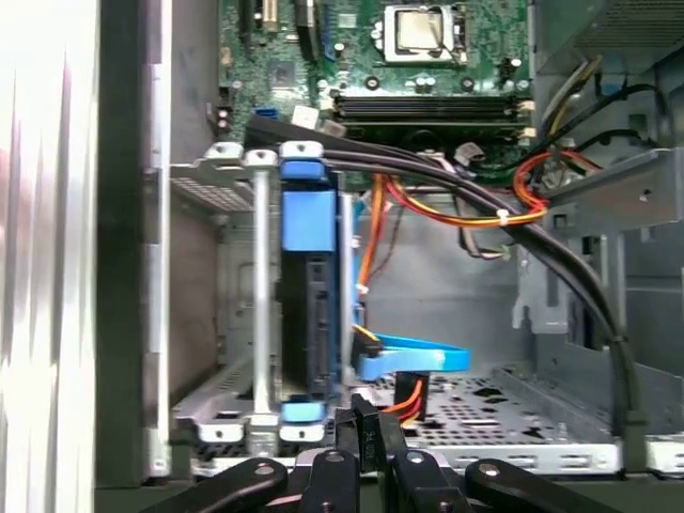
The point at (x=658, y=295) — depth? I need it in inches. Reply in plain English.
Roughly 10.1 inches.

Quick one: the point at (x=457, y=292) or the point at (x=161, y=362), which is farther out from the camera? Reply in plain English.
The point at (x=457, y=292) is further away.

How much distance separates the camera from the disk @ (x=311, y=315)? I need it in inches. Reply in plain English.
I'd estimate 7.4 inches.

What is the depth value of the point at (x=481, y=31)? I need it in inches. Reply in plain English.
Its depth is about 13.0 inches.

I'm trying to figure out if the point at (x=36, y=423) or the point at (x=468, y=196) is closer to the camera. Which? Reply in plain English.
It looks like the point at (x=36, y=423) is nearer.

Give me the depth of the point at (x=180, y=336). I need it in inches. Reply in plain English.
The camera is 9.6 inches from the point at (x=180, y=336).

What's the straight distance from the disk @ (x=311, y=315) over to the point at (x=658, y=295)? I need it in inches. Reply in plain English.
roughly 8.7 inches

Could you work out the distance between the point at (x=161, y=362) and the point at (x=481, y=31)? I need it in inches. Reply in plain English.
Around 13.0 inches.

